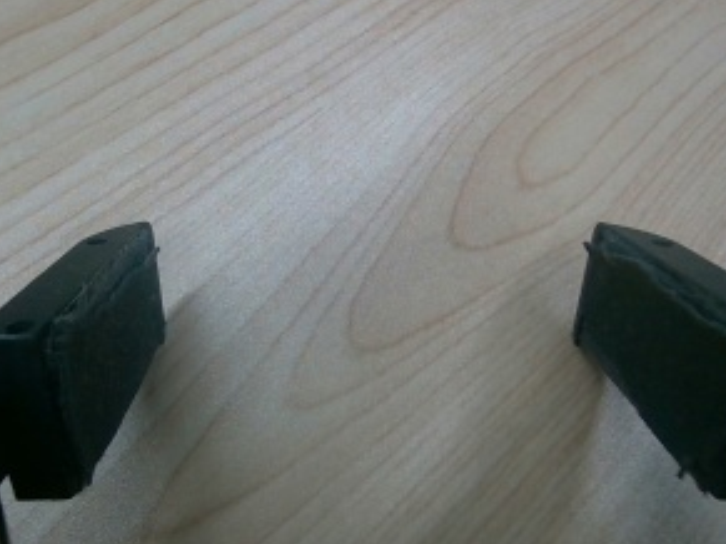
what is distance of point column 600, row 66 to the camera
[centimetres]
Point column 600, row 66 has a depth from the camera of 13 cm.
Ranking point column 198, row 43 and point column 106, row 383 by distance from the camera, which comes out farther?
When point column 198, row 43 and point column 106, row 383 are compared by camera distance, the farther is point column 198, row 43.
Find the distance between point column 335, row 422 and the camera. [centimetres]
Point column 335, row 422 appears at a camera distance of 9 cm.
